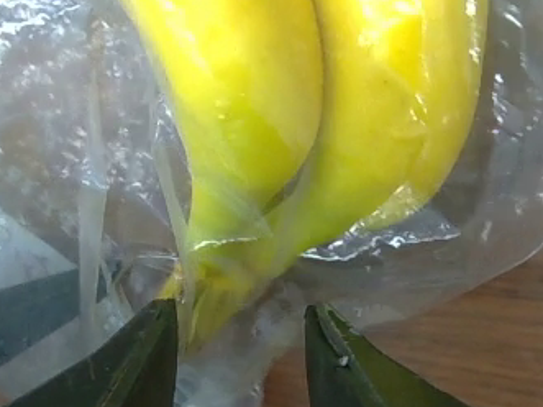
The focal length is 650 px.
| 3D dist the point at x=143, y=381 to the point at x=255, y=232 | 47 mm |
| the point at x=305, y=141 z-depth | 133 mm |
| lens-to-point at x=284, y=133 distance | 128 mm |
| z offset the point at x=84, y=201 from the point at x=143, y=381 | 105 mm |
| Distance (the point at x=69, y=191, the point at x=84, y=201) | 7 mm |
